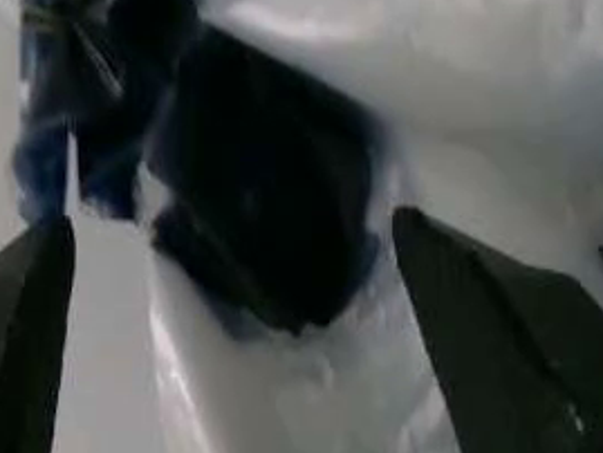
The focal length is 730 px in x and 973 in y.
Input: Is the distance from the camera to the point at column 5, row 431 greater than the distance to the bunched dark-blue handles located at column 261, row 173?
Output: No.
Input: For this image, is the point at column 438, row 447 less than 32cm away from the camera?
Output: Yes.
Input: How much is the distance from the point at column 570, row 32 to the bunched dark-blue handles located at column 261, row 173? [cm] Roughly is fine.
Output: Looks like 6cm.
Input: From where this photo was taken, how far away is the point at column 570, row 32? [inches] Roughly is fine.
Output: Depth: 5in.
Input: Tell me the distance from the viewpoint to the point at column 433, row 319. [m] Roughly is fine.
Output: Its depth is about 0.12m.
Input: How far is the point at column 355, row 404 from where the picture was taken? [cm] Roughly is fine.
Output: 16cm, roughly.
